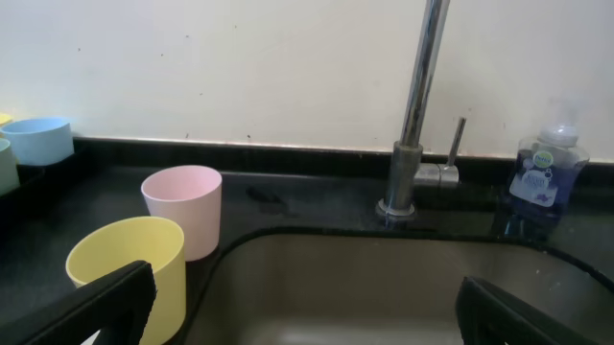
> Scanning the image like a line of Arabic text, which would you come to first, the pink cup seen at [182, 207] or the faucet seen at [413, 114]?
the faucet
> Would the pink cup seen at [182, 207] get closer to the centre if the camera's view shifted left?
yes
